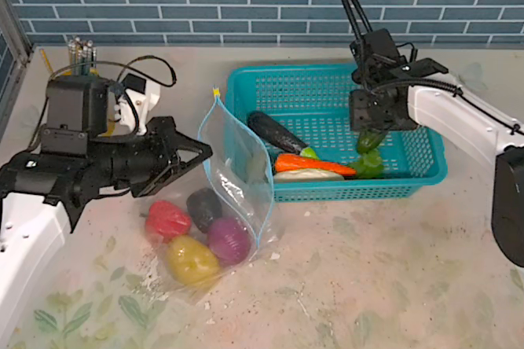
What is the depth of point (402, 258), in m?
0.937
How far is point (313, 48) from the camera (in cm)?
124.4
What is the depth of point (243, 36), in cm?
125.7
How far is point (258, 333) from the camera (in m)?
0.862
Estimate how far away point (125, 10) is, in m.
1.201
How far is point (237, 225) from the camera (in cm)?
83.8
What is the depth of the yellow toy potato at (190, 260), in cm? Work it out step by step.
Endpoints: (170, 239), (211, 280)
Real size ≈ 8.7 cm
Size in the image = sqrt((211 - 170)^2 + (280 - 239)^2) = 58 px
Focal length ≈ 580 px
Depth = focal length * real size / size in the image = 580 * 8.7 / 58 = 87.0 cm
